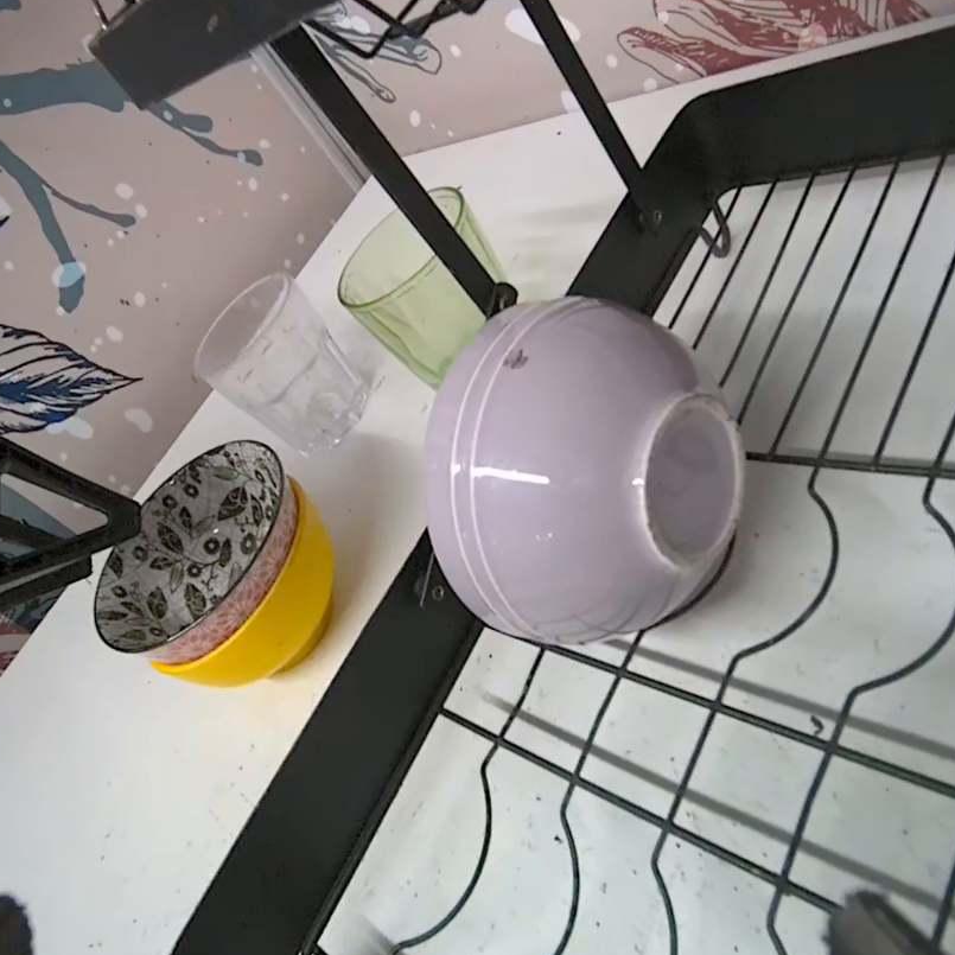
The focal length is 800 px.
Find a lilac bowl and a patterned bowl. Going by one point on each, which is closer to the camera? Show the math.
Lilac bowl: pixel (583, 454), depth ≈ 22.9 cm
Patterned bowl: pixel (211, 514), depth ≈ 45.0 cm
Comparison: 22.9 < 45.0
Answer: lilac bowl
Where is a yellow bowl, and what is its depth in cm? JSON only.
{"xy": [274, 638], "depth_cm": 38.5}
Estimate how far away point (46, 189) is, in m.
0.682
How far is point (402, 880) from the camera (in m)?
0.304
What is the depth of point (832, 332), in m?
0.320
